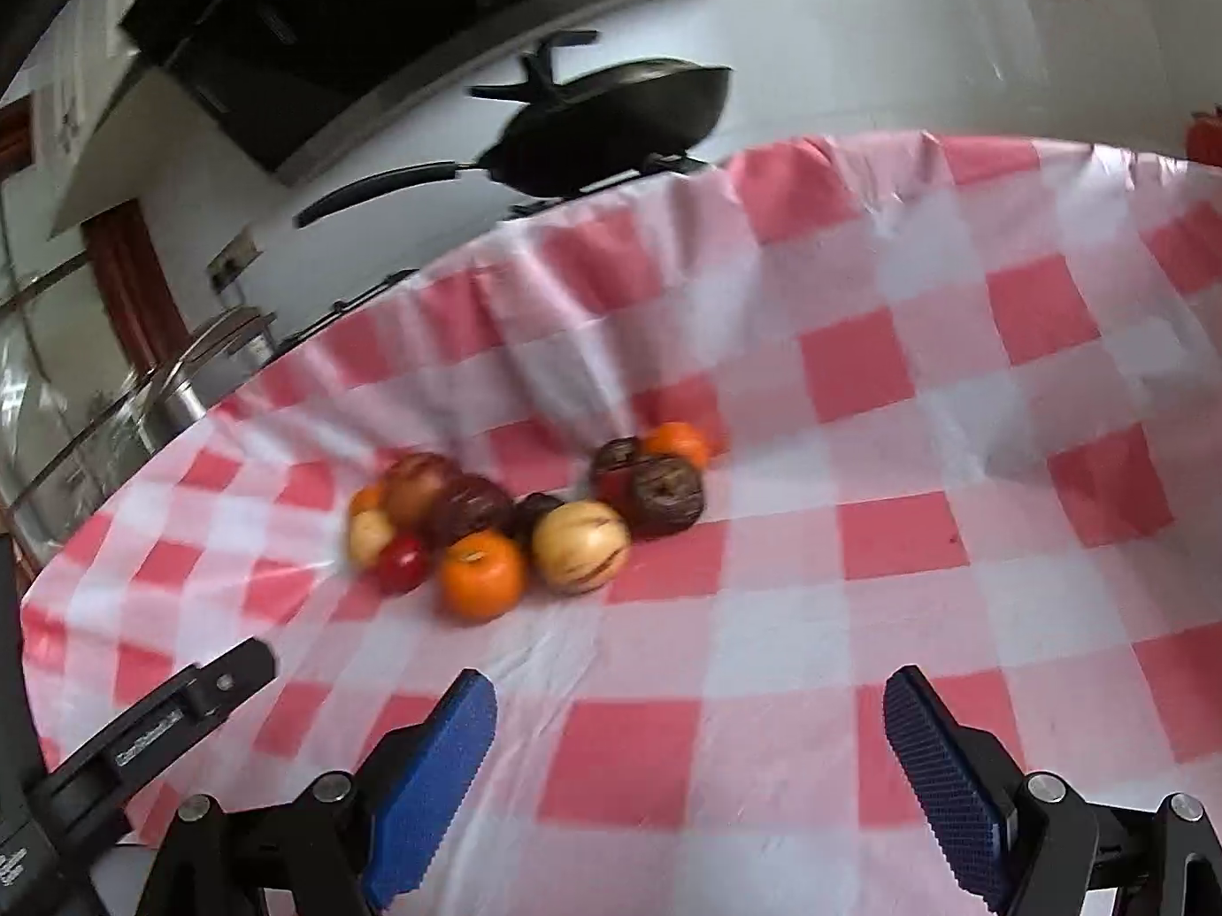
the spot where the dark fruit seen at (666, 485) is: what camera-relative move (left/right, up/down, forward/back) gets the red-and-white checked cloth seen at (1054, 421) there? 19.1 centimeters to the left, 3.1 centimeters down and 5.0 centimeters forward
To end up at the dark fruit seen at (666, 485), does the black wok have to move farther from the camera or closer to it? Closer
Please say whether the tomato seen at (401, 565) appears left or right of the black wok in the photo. Left
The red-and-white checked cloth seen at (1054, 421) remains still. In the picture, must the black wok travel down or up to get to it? Down
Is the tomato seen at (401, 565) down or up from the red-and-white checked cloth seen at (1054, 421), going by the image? Down
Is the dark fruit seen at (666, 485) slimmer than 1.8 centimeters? No
